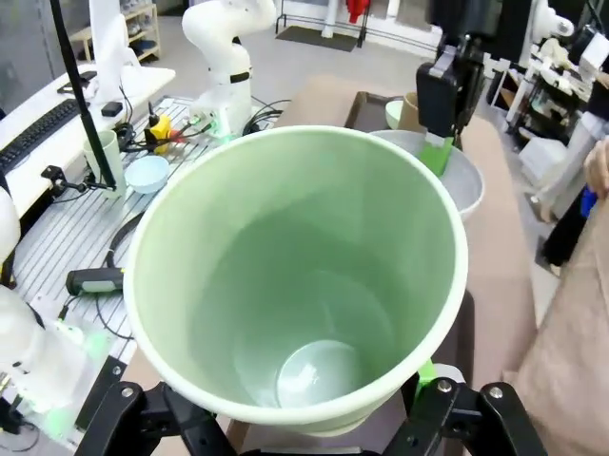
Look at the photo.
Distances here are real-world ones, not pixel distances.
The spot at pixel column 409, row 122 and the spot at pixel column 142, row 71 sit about 1.008 m from each other.
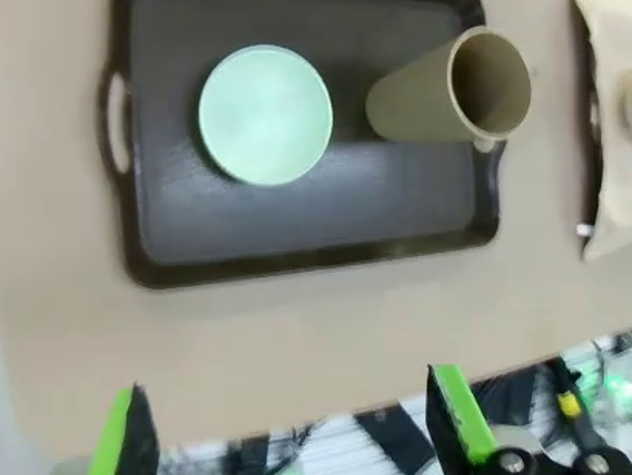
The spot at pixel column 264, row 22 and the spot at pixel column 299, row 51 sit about 0.045 m from each other.
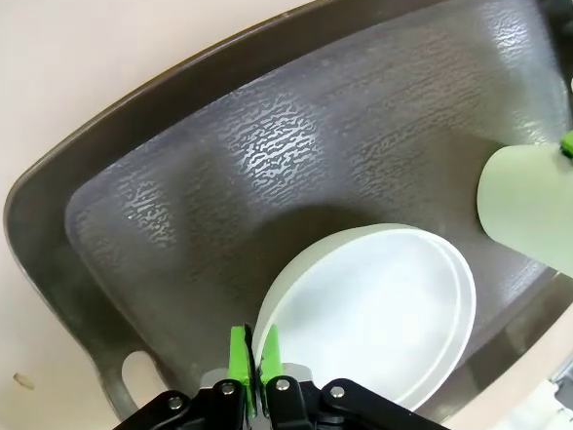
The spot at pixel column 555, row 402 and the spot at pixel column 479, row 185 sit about 0.488 m from each other.
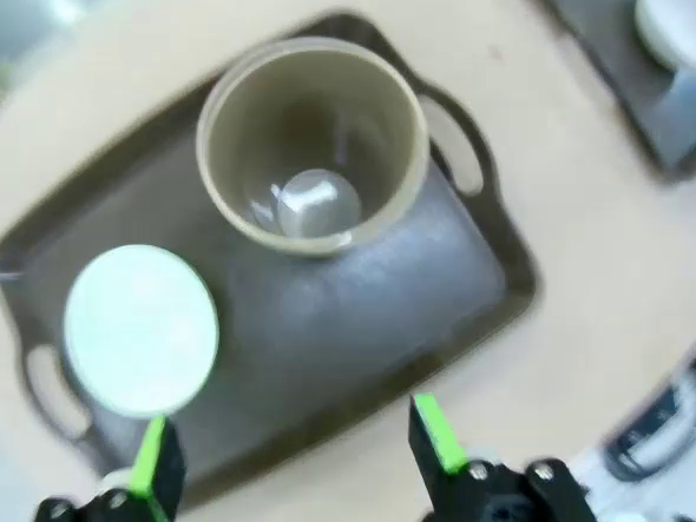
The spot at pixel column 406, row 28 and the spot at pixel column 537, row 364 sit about 0.307 m from each other.
